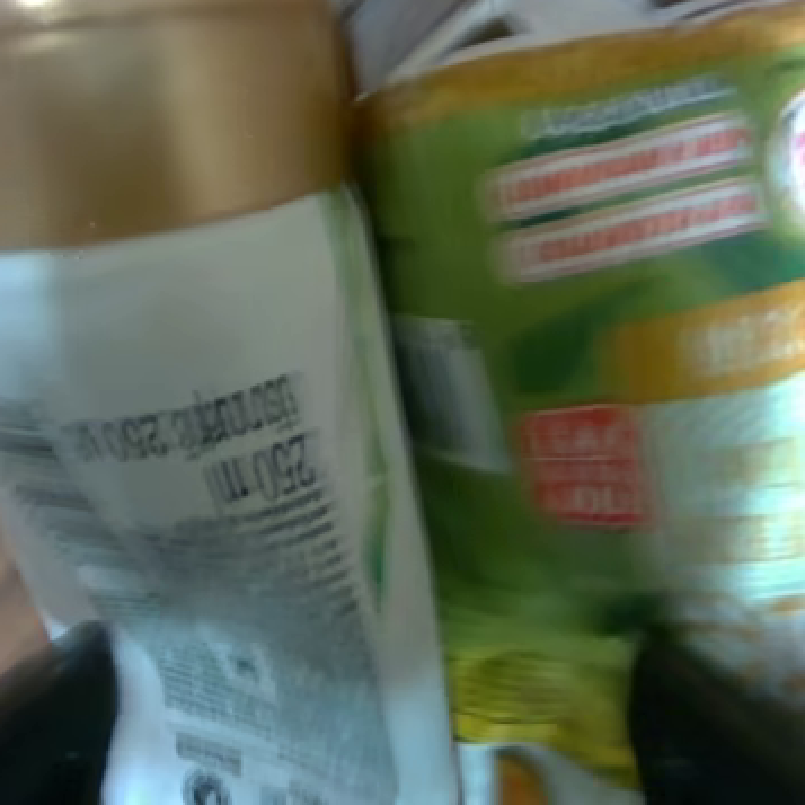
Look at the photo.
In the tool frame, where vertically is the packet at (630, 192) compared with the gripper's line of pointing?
Up: 6.0 centimetres
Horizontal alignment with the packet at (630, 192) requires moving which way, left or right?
Right
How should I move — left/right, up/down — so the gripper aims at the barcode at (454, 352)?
Right: 1.0 centimetres; up: 4.2 centimetres
